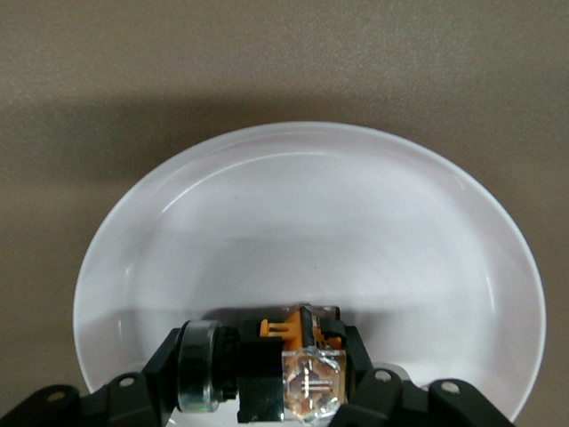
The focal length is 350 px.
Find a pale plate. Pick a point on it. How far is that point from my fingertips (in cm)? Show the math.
Where the fingertips would meet: pixel (263, 340), depth ≈ 16.4 cm
Pale plate: pixel (318, 213), depth ≈ 13.6 cm
Forward = object depth - fingertip depth = 13.6 - 16.4 = -2.8 cm
Right of the fingertips ≈ 2.4 cm
Down from the fingertips ≈ -6.0 cm
Straight-line distance = √(forward² + right² + down²) = √((-2.8)² + 2.4² + (-6.0)²) = 7.0 cm
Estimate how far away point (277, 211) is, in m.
0.136
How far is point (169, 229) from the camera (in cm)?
13.7
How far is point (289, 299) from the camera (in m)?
0.149
